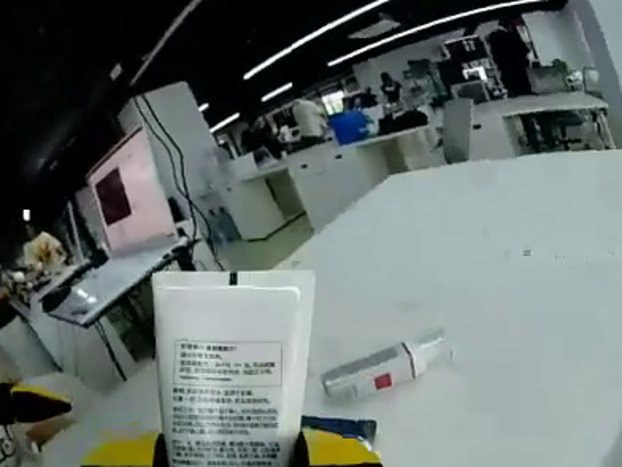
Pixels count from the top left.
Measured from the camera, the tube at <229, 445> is 9 centimetres away.
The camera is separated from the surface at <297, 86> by 572 centimetres.
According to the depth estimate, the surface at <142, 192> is 63 centimetres from the camera.
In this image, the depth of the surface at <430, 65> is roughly 501 centimetres.
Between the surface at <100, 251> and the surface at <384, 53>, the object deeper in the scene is the surface at <384, 53>.
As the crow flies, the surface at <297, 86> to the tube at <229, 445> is 626 centimetres.
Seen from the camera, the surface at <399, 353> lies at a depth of 28 centimetres.
